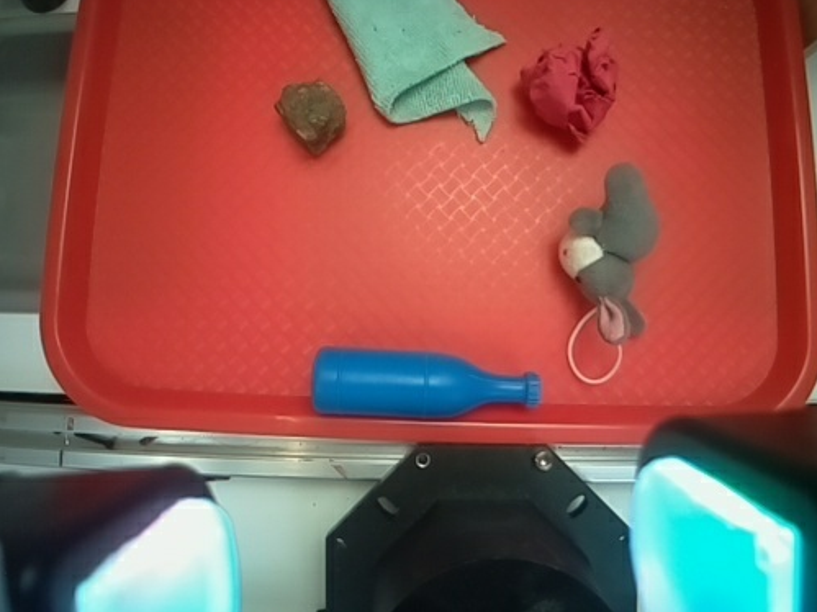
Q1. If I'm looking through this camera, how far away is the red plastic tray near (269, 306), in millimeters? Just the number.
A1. 274

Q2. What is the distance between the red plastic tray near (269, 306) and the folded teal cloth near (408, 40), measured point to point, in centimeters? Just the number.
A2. 15

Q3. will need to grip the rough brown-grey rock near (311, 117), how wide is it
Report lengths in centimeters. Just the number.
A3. 3

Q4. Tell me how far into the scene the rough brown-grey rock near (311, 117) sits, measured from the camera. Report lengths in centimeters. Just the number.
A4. 26

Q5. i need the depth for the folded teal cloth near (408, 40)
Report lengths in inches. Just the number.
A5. 11

